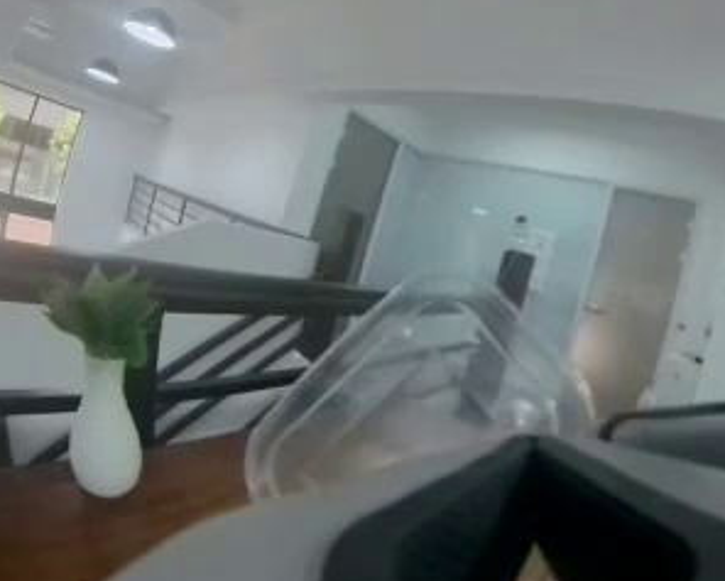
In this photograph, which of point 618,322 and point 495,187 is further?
point 495,187

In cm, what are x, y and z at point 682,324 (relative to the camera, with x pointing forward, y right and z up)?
(234.1, 263.4, -36.9)

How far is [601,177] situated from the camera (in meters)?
3.34

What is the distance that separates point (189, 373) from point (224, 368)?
22.7 cm

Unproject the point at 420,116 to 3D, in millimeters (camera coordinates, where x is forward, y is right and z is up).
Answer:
(4418, 615, 2198)

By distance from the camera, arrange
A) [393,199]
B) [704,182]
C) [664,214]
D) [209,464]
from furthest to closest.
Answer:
[393,199] → [664,214] → [704,182] → [209,464]

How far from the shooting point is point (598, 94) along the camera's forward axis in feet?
5.32

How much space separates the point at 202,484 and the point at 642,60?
8.379ft

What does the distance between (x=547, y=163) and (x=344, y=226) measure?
256.9 centimetres

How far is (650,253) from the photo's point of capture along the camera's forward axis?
311.8cm

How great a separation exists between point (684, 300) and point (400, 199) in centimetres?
377.0

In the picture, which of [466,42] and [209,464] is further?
[466,42]

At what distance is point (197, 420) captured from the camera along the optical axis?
2408 millimetres

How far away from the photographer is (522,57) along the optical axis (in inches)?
77.28

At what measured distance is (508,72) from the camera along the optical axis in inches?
79.92

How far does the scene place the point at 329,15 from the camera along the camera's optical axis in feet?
11.28

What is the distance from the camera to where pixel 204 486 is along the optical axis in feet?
2.05

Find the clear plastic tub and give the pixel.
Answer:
(405, 373)
